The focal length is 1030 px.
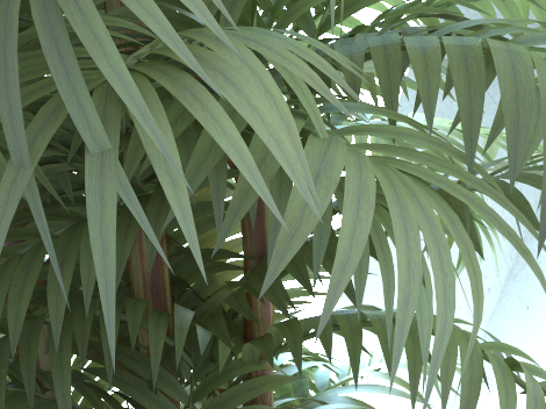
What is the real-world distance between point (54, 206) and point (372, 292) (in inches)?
64.5

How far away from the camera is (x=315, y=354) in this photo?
36.9 inches

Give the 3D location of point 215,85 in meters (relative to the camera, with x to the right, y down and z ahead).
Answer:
(-0.02, -0.04, 0.35)

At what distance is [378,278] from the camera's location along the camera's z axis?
2.23m

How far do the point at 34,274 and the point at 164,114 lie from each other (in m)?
0.29

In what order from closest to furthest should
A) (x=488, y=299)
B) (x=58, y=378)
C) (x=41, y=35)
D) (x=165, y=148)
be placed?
(x=165, y=148) < (x=41, y=35) < (x=58, y=378) < (x=488, y=299)

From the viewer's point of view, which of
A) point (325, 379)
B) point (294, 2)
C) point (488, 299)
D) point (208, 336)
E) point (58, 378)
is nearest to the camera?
point (58, 378)

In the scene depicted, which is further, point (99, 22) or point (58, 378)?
point (58, 378)

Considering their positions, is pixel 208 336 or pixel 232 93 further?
pixel 208 336

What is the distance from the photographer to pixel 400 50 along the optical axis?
0.51 metres

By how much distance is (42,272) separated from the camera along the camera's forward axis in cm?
72

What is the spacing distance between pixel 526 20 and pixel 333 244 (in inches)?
9.7

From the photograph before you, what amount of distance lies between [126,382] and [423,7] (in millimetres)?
334

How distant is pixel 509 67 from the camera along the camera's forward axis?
0.45m

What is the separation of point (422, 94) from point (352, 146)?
45 mm

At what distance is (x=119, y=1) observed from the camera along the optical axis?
2.31 feet

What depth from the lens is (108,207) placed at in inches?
12.6

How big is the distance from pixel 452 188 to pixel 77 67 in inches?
6.9

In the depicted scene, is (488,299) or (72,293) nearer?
(72,293)

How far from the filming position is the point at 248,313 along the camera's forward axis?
0.64 meters

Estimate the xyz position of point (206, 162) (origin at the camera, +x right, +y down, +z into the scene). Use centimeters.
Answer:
(-3, -2, 43)

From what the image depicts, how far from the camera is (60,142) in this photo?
64 centimetres

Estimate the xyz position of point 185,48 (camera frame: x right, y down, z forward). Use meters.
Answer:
(-0.03, -0.05, 0.32)
